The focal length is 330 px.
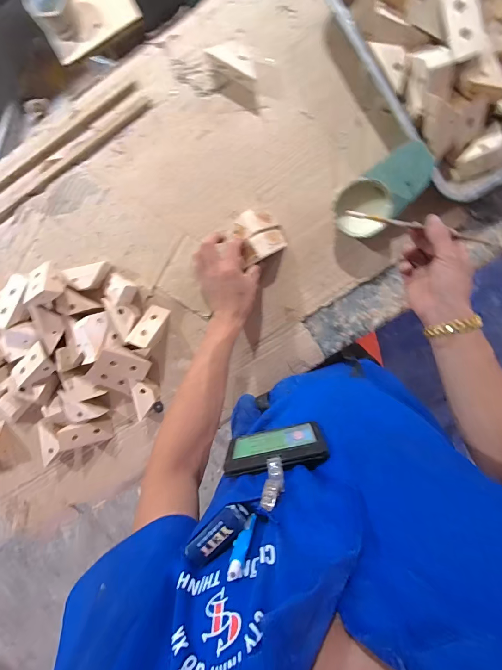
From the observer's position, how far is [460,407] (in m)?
0.386

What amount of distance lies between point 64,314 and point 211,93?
424mm

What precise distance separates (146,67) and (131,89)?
4.1 centimetres

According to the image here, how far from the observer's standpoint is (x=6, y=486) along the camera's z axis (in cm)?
62.4

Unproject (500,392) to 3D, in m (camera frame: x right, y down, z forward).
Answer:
(0.278, 0.064, 0.364)

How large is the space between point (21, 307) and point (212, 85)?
0.464 m

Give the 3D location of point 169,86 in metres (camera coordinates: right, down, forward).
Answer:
(-0.130, -0.395, 0.520)

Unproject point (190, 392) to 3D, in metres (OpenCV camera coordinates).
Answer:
(-0.078, 0.074, 0.424)

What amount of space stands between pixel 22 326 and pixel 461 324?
623mm

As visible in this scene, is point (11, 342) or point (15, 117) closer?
point (11, 342)

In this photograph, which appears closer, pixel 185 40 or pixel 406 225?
pixel 406 225

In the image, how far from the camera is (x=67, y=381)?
0.545 meters

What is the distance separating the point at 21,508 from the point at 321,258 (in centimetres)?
73.0

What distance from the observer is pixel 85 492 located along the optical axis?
0.620 metres

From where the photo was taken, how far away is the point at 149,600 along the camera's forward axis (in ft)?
0.780

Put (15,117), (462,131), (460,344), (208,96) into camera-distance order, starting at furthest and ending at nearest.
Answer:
(15,117) → (208,96) → (462,131) → (460,344)

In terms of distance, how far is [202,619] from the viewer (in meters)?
0.208

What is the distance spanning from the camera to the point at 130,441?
0.599 metres

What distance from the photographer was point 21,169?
555mm

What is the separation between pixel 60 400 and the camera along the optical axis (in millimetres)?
553

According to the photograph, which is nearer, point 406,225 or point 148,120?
point 406,225

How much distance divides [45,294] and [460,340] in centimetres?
56.2

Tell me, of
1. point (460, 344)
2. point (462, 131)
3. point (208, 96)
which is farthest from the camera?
point (208, 96)
